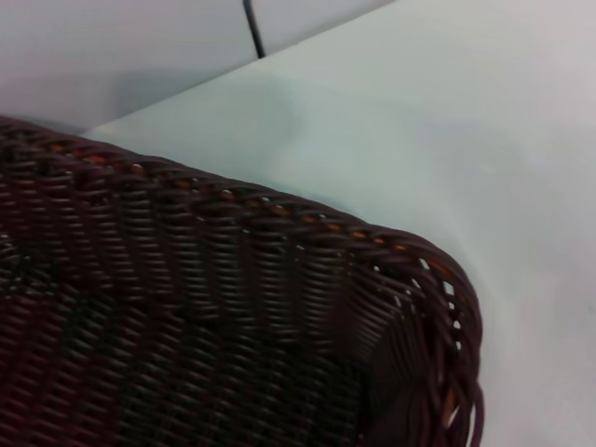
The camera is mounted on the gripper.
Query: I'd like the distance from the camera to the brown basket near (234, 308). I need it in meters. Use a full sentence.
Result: In camera coordinates, the brown basket near (234, 308) has a depth of 0.358 meters.
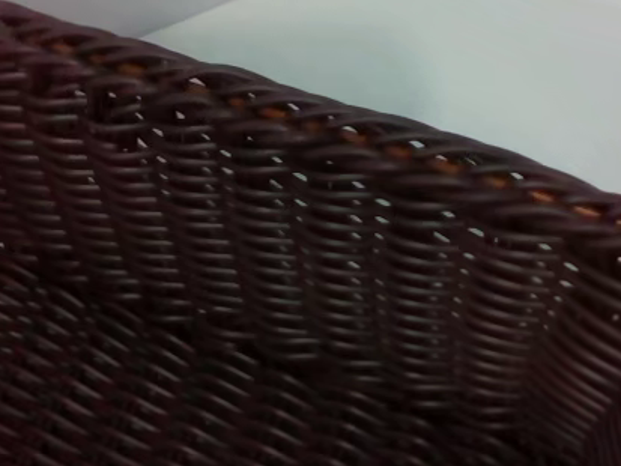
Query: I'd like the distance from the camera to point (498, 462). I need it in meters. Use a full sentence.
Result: In camera coordinates, point (498, 462) has a depth of 0.340 meters.
